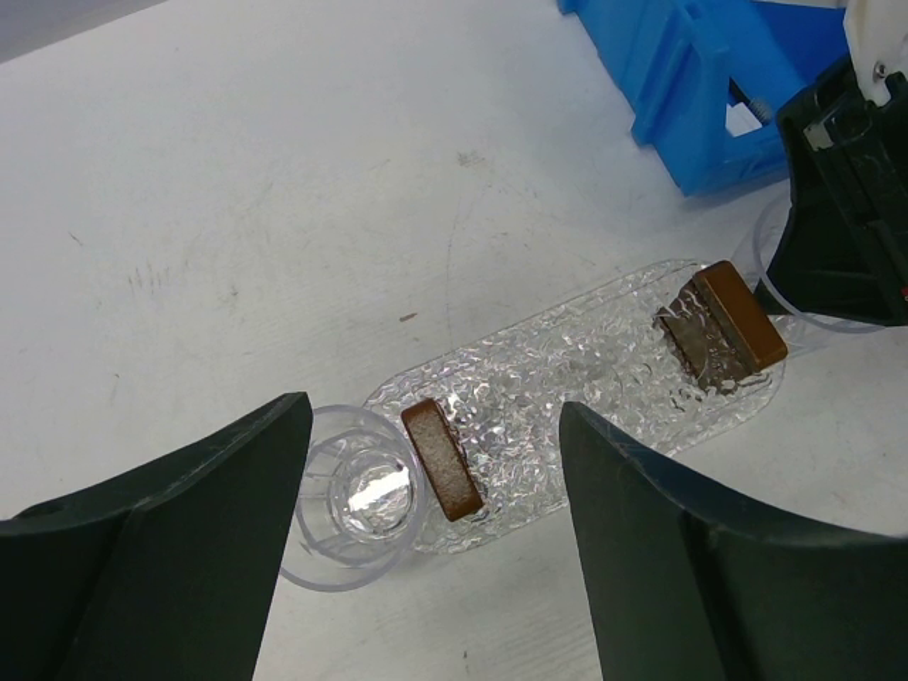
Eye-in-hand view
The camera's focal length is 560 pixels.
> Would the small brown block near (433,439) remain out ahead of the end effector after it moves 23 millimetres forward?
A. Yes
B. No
A
